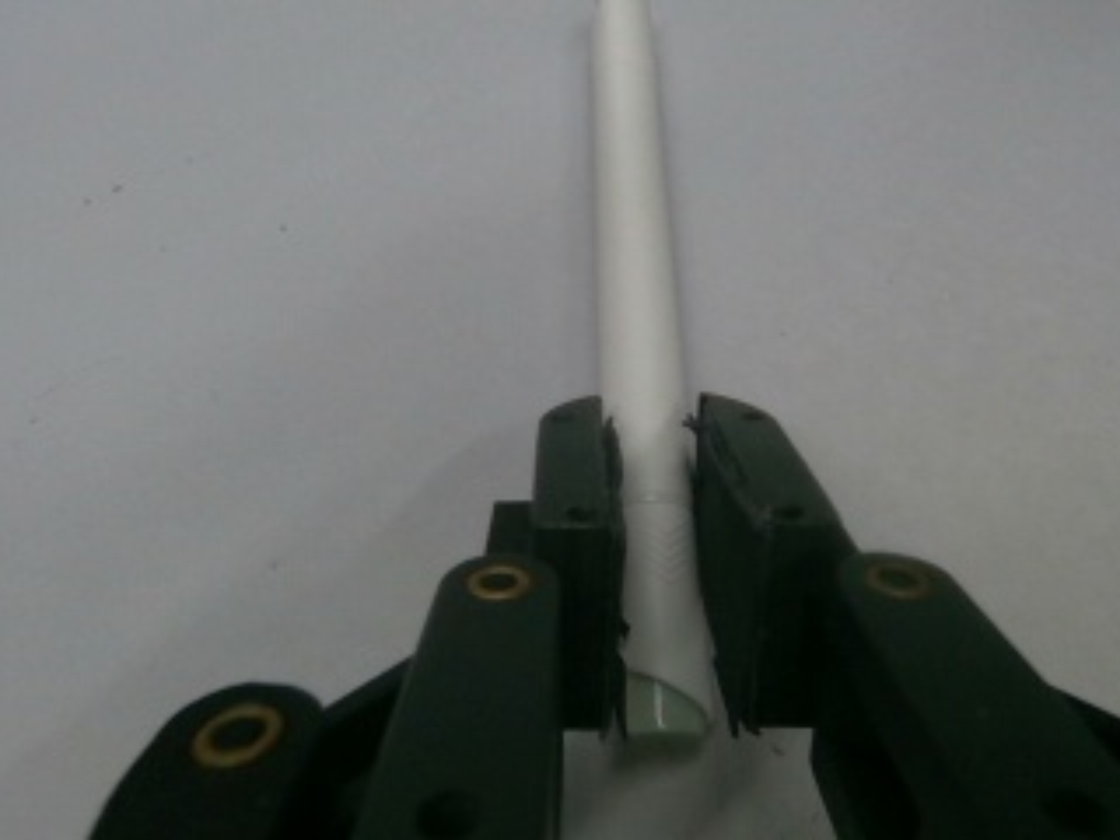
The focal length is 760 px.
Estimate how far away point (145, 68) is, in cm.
17.0
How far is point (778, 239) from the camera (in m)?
0.137
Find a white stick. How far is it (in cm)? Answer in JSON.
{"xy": [666, 652], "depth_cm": 8.1}
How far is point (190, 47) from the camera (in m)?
0.173
